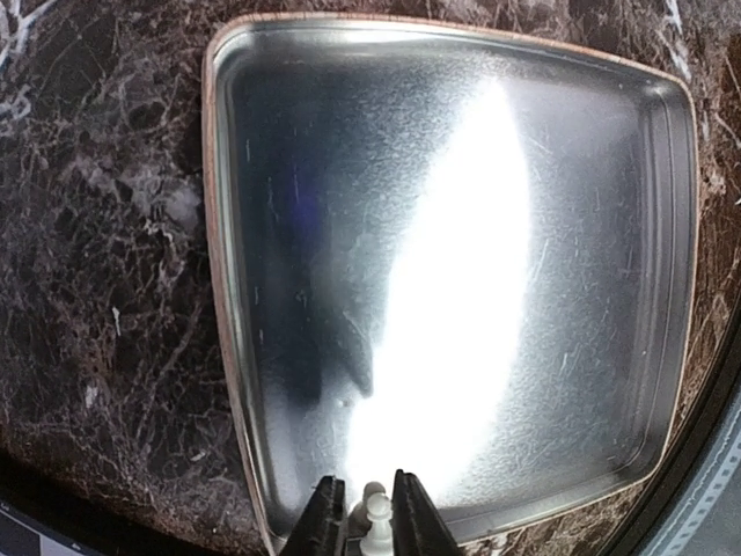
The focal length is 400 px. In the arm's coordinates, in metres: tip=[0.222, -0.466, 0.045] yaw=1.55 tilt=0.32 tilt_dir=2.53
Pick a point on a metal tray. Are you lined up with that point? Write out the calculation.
Metal tray: pixel (452, 211)
Spot straight below the gripper: (354, 440)
Gap right in the picture: about 0.030 m
Gap up in the picture: about 0.069 m
Picture right, in the arm's axes = (cos(yaw), sin(yaw)) = (cos(1.55), sin(1.55)) = (0.021, 1.000)
Picture up, in the arm's axes = (-sin(yaw), cos(yaw)) = (-1.000, 0.021)
Move = gap right * picture right + gap up * picture up = 0.030 * (0.021, 1.000) + 0.069 * (-1.000, 0.021) = (-0.068, 0.031) m
Target = tip + move = (0.222, -0.466) + (-0.068, 0.031) = (0.154, -0.435) m
Length of the move = sqrt((-0.068)^2 + 0.031^2) = 0.075 m
Lined up (within 0.02 m)? 0.075 >= 0.02, so no
